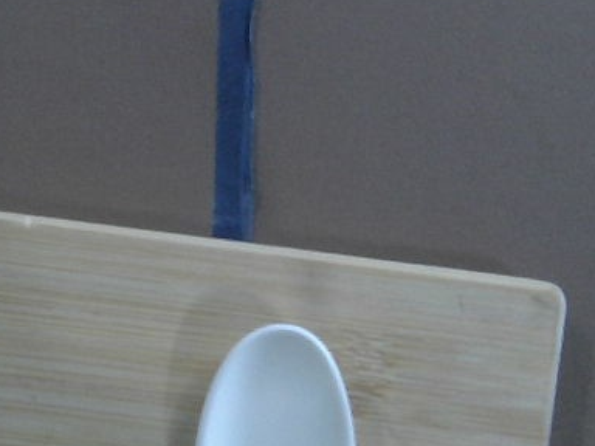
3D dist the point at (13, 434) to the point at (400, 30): 13.7 cm
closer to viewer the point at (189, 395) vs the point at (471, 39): the point at (189, 395)
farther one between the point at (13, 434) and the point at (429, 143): the point at (429, 143)
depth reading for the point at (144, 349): 16.4 cm
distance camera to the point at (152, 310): 16.5 cm
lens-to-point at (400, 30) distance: 18.8 cm
